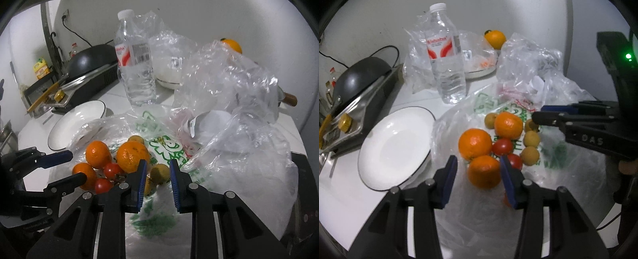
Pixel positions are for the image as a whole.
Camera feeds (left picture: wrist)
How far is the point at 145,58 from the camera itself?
0.20m

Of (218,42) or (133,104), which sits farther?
(133,104)

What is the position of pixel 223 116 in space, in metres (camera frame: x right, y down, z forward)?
(0.082, -0.017, 0.139)

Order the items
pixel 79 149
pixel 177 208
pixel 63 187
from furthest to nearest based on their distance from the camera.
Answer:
pixel 79 149
pixel 63 187
pixel 177 208

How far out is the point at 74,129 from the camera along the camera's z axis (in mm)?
267

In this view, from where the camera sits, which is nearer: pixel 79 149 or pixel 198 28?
pixel 79 149

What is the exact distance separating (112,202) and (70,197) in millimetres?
151

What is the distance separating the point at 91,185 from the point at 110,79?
44.0 cm

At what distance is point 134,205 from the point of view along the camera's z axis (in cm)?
6.5

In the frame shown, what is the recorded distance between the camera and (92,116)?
286 mm

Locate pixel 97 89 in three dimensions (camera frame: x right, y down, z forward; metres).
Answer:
(-0.230, -0.154, 0.409)

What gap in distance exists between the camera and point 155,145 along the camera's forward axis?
19.7cm

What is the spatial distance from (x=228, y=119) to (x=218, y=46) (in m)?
0.10

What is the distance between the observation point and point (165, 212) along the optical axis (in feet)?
0.39

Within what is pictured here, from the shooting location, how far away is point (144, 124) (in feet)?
0.70

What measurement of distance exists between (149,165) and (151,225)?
0.08 metres

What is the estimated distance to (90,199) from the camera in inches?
2.38
